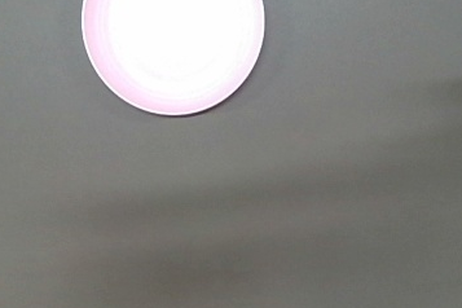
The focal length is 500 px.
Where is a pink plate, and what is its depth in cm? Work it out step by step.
Pixel: (172, 4)
Edges: (82, 20), (263, 20)
Apparent span = 263 − 82 = 181 px
Physical span ≈ 19.6 cm
Distance = focal length × physical span ÷ apparent span = 500 × 19.6 ÷ 181 = 54.1 cm
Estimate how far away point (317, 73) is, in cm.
56.6
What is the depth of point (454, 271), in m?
0.60
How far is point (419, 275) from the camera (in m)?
0.60
